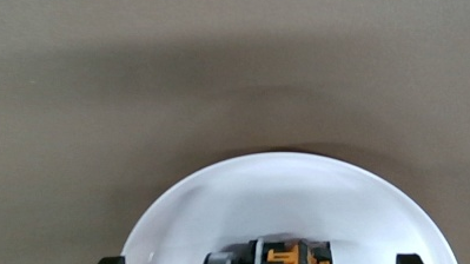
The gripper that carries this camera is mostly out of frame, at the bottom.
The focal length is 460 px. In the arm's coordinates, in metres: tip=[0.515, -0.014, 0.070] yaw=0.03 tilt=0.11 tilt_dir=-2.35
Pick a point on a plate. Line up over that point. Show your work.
Plate: pixel (239, 200)
Where the gripper would land: (279, 184)
Offset right in the image ≈ -0.021 m
Offset up in the image ≈ -0.009 m
Image right, in the arm's axes = (cos(yaw), sin(yaw)) = (cos(0.03), sin(0.03)) = (1.000, 0.030)
Image up, in the arm's axes = (-sin(yaw), cos(yaw)) = (-0.030, 1.000)
Move = offset right × image right + offset up × image up = -0.021 × (1.000, 0.030) + (-0.009) × (-0.030, 1.000) = (-0.021, -0.010) m
Target = tip + move = (0.515, -0.014) + (-0.021, -0.010) = (0.494, -0.024) m
Distance to move = √((-0.021)² + (-0.010)²) = 0.023 m
Lined up before moving (within 0.02 m)? 0.023 ≥ 0.02, so no
